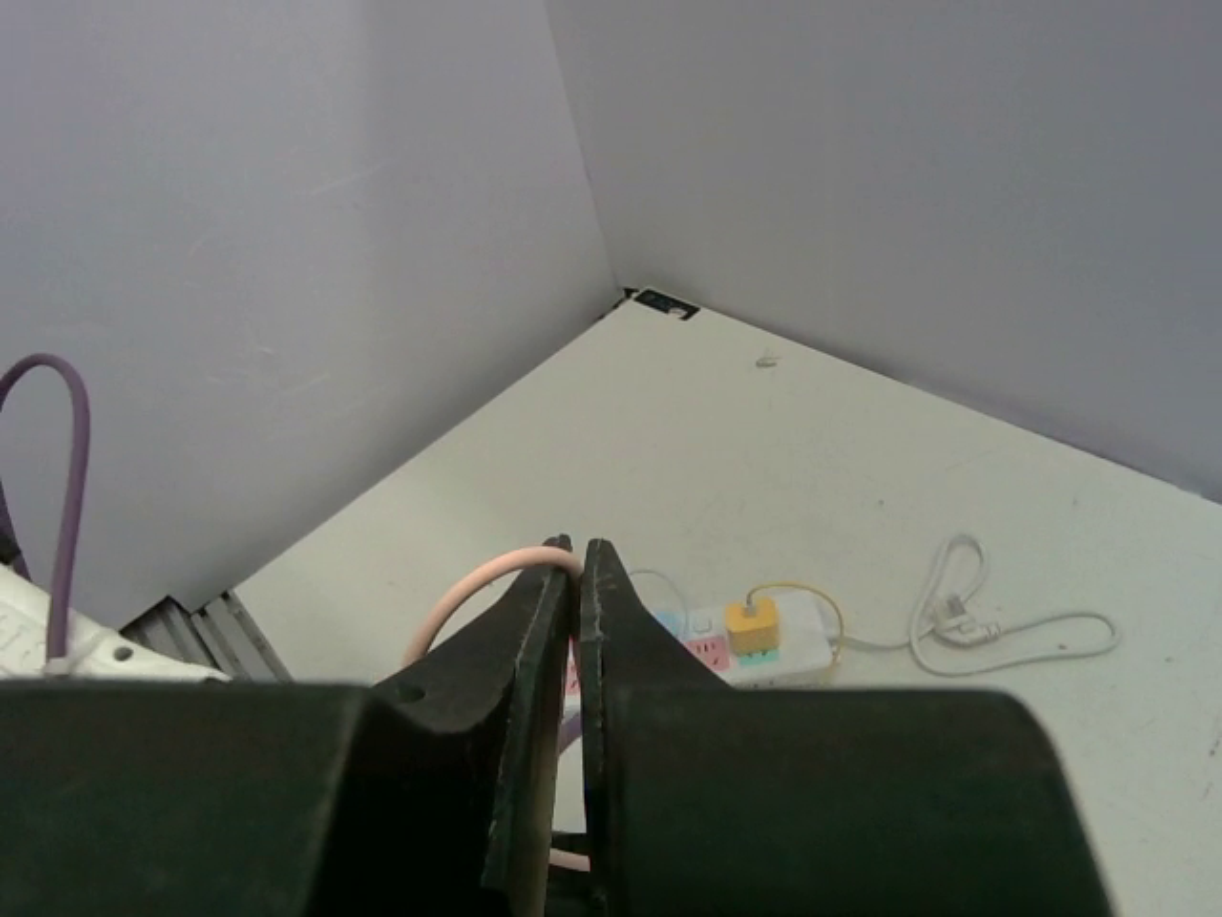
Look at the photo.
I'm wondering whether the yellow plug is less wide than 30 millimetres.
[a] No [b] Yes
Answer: [a] No
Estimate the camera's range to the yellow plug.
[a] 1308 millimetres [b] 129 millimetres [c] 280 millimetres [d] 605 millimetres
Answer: [d] 605 millimetres
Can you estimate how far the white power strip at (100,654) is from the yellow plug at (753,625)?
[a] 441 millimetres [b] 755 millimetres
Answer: [a] 441 millimetres
